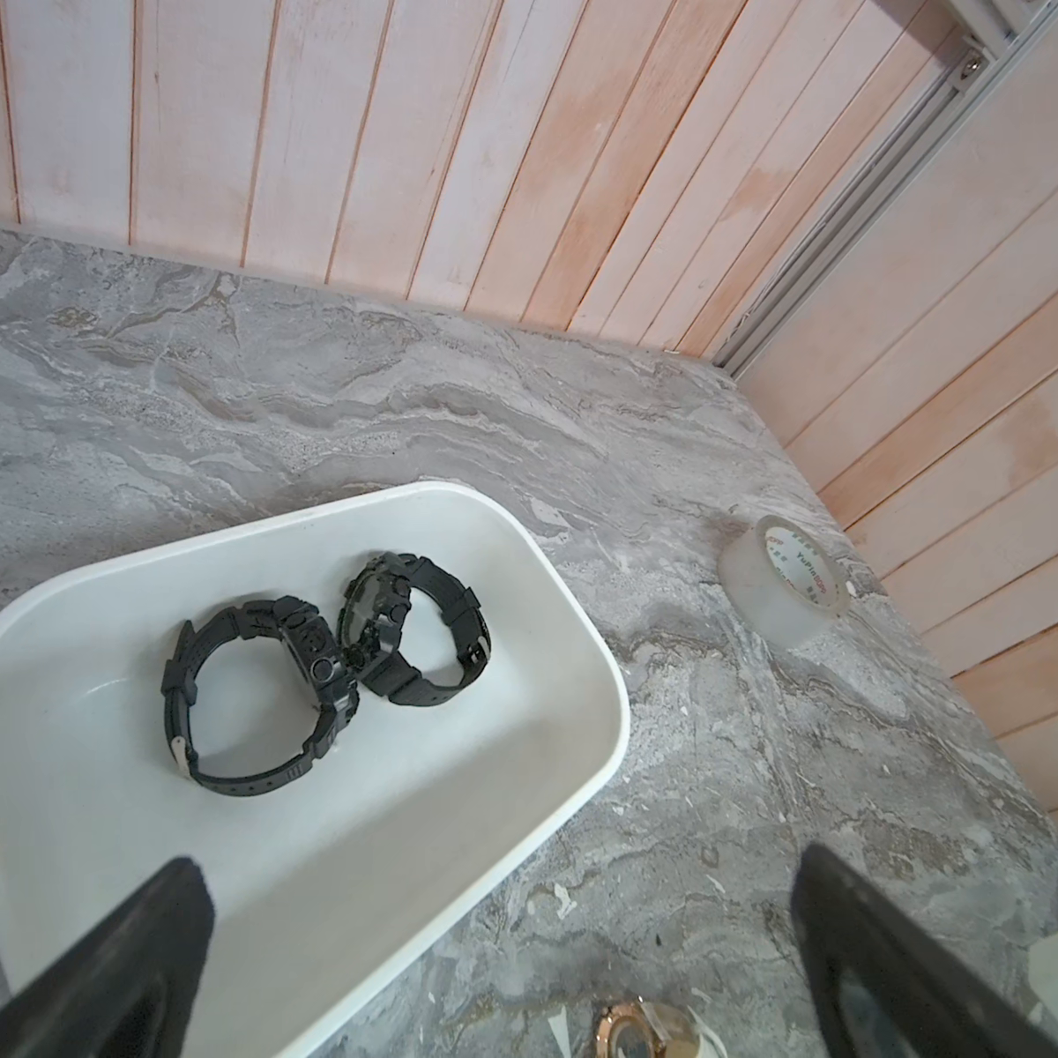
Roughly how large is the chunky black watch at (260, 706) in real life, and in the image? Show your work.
True span ≈ 7.4 cm
Edges: (224, 608), (288, 782)
Apparent span = sqrt((288 - 224)^2 + (782 - 608)^2) = 185 px
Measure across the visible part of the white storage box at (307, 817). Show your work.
True span ≈ 16.3 cm
Edges: (231, 528), (358, 1006)
Apparent span = sqrt((358 - 231)^2 + (1006 - 528)^2) = 495 px
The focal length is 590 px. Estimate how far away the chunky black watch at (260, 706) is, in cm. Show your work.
Depth = focal length * true span / apparent span = 590 * 7.4 / 185 = 23.6 cm
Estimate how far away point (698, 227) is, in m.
0.60
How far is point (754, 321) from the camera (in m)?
0.73
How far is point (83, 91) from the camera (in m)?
0.35
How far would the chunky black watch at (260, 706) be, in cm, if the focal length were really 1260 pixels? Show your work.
Depth = focal length * true span / apparent span = 1260 * 7.4 / 185 = 50.4 cm
